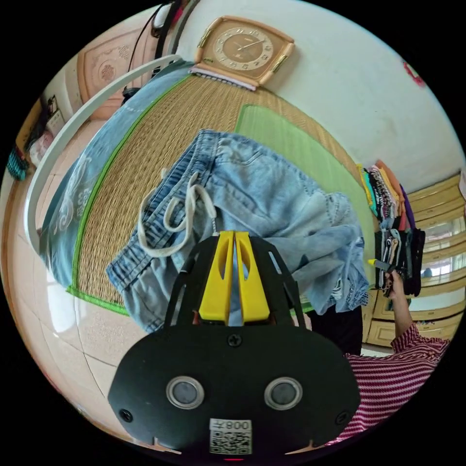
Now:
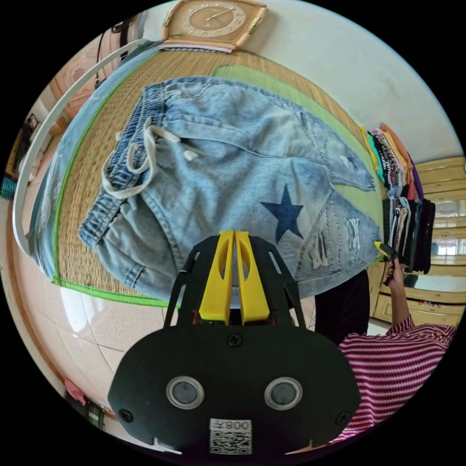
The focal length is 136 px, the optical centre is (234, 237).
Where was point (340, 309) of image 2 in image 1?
[336, 332]
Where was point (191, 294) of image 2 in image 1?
on the gripper
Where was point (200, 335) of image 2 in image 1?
on the gripper
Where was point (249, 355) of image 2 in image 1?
on the gripper
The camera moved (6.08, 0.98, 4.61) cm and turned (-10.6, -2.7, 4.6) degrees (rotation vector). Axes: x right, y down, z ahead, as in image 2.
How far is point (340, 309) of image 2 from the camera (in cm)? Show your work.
Match in image 1: (336, 332)
Lens distortion: too large to triangulate
Depth by eye ≈ 30.2 cm
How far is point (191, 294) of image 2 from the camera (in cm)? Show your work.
Match in image 1: it moves with the camera, so can't triangulate
Depth by eye ≈ 6.9 cm
